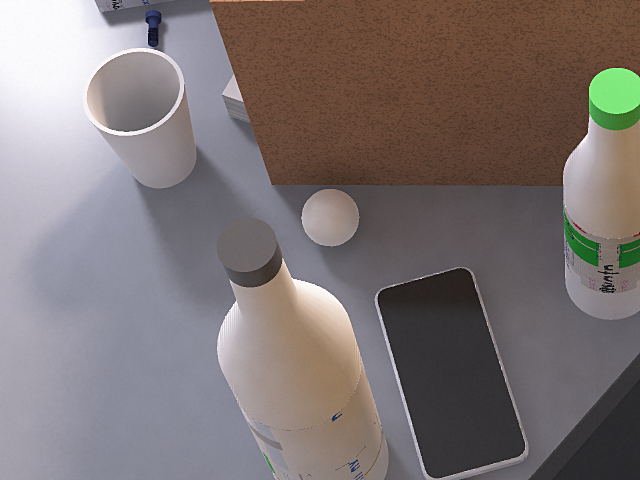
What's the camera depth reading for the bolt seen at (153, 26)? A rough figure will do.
The camera sees the bolt seen at (153, 26) at a depth of 122 cm.

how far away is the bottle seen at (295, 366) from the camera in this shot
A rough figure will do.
The bottle seen at (295, 366) lies at roughly 85 cm from the camera.

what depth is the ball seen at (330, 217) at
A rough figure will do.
The depth of the ball seen at (330, 217) is 109 cm.

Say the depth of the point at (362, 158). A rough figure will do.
Judging by eye, the point at (362, 158) is 111 cm from the camera.

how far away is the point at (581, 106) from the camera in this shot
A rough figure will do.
The photo places the point at (581, 106) at a depth of 103 cm.

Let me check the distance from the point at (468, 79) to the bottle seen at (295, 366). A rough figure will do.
Measured in 3D, the distance from the point at (468, 79) to the bottle seen at (295, 366) is 26 cm.

